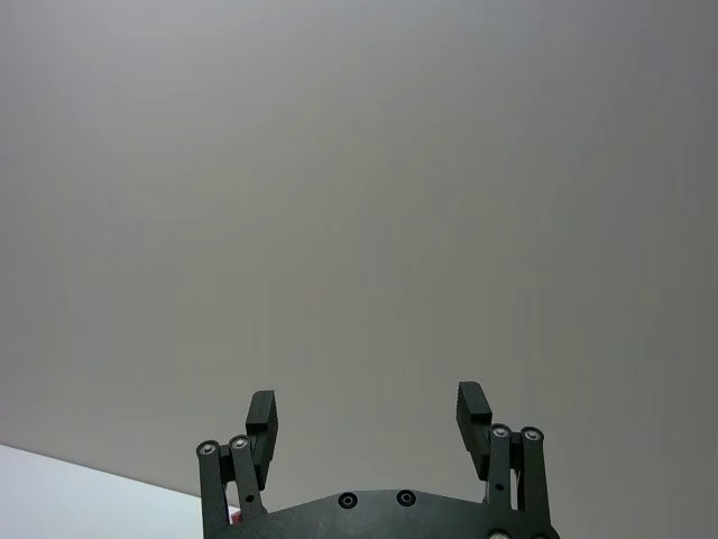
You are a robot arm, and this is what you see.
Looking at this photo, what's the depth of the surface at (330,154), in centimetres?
40.0 cm.

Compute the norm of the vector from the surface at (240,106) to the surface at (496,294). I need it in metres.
0.301 m.

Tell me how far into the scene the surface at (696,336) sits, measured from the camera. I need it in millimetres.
301 mm.

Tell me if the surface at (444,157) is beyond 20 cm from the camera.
Yes.

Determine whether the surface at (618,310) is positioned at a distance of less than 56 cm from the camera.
Yes.

